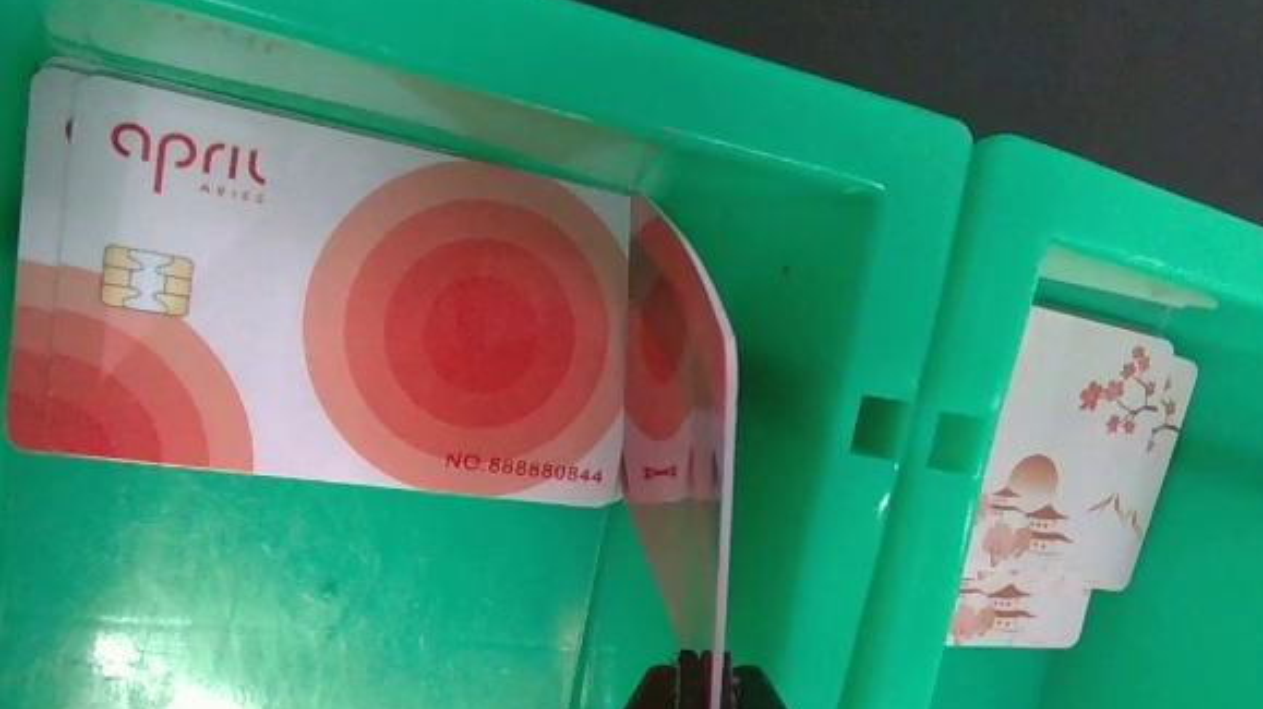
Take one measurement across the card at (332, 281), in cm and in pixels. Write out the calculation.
Real span ≈ 5.4 cm
Edge pixels: (310, 476), (349, 134)
Span in pixels = √((349 − 310)² + (476 − 134)²) = 344 px
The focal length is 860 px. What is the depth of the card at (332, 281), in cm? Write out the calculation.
Depth = focal length × real span / span in pixels = 860 × 5.4 / 344 = 13.5 cm
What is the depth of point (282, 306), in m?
0.132
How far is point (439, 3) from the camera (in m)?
0.080
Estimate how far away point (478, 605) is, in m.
0.164
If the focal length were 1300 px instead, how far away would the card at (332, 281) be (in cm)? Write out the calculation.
Depth = focal length × real span / span in pixels = 1300 × 5.4 / 344 = 20.4 cm
